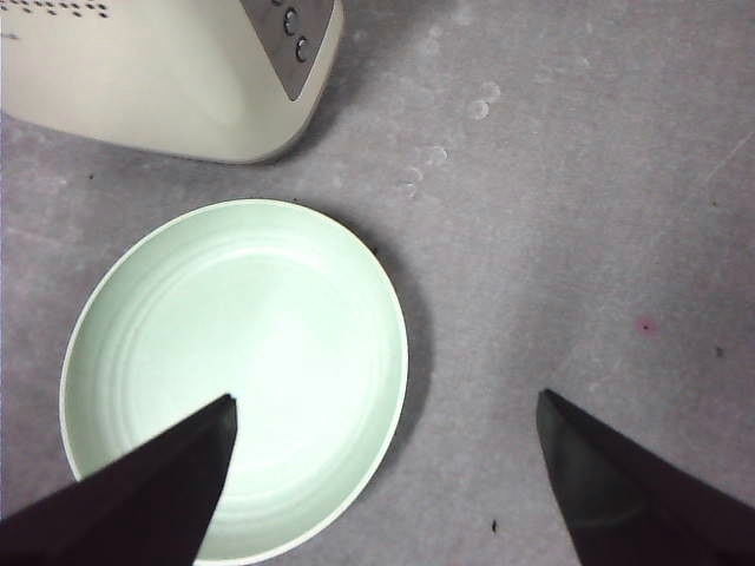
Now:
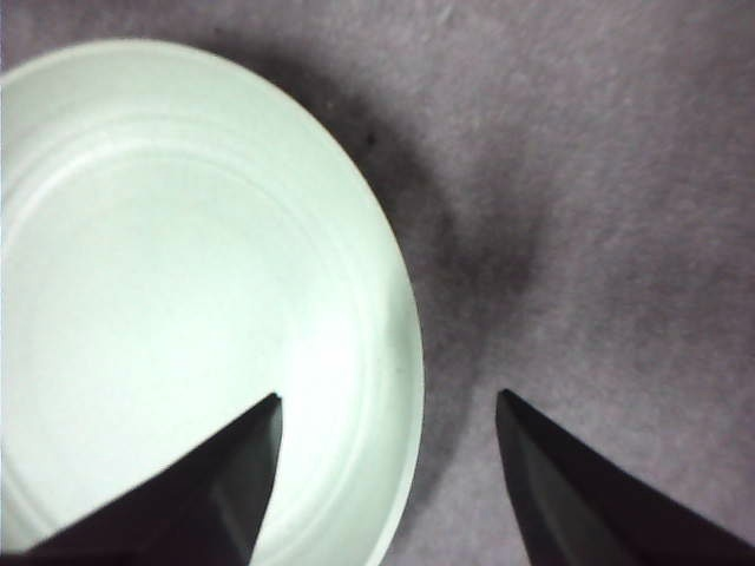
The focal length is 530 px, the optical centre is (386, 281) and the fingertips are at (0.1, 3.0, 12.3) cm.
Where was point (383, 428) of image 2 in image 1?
[385, 391]
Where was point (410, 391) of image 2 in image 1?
[399, 369]
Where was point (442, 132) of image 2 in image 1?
[411, 246]
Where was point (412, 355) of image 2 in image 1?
[402, 345]
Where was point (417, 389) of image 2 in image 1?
[403, 367]
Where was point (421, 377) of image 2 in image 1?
[406, 355]
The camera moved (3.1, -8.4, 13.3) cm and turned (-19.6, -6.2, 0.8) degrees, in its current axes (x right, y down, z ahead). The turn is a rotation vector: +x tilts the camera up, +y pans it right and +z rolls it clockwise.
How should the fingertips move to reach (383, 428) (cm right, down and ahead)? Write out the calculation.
Same point in image 1: (385, 391)
Lens distortion: small
With the camera's turn undone = (385, 391) rotated by (19.6, 6.2, -0.8) degrees = (443, 207)
Parallax in y = 207 - 428 = -221 px
Pixels from centre = 207 - 281 = -74 px
Depth = (focal length · move down - pixels from centre · move ahead) / parallax = (530 · (-8.4) - (-74) · 13.3) / (-221) = (-4452 - (-984.2)) / (-221) = -3467.8 / (-221) = 15.7 cm
Right of the camera = (x - centre x) · depth / focal length = (383 - 386) · 15.7 / 530 = -0.1 cm
Down from the camera = (y - centre y) · depth / focal length = (428 - 281) · 15.7 / 530 = 4.4 cm
From the fingertips = (right, down, depth) - fingertips = (-0.1, 4.4, 15.7) - (0.1, 3.0, 12.3) = (-0.2, 1.4, 3.4) cm
Between the fingers? no
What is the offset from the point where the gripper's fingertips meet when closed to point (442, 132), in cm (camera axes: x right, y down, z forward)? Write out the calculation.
Same point in image 1: (411, 246)
Lens distortion: small
With the camera's turn undone = (411, 246) rotated by (19.6, 6.2, -0.8) degrees = (472, 49)
Parallax in y = 49 - 132 = -83 px
Pixels from centre = 49 - 281 = -232 px
Depth = (focal length · move down - pixels from centre · move ahead) / parallax = (530 · (-8.4) - (-232) · 13.3) / (-83) = (-4452 - (-3085.6)) / (-83) = -1366.4 / (-83) = 16.5 cm
Right of the camera = (x - centre x) · depth / focal length = (442 - 386) · 16.5 / 530 = 1.7 cm
Down from the camera = (y - centre y) · depth / focal length = (132 - 281) · 16.5 / 530 = -4.6 cm
From the fingertips = (right, down, depth) - fingertips = (1.7, -4.6, 16.5) - (0.1, 3.0, 12.3) = (1.6, -7.6, 4.2) cm
Between the fingers? no
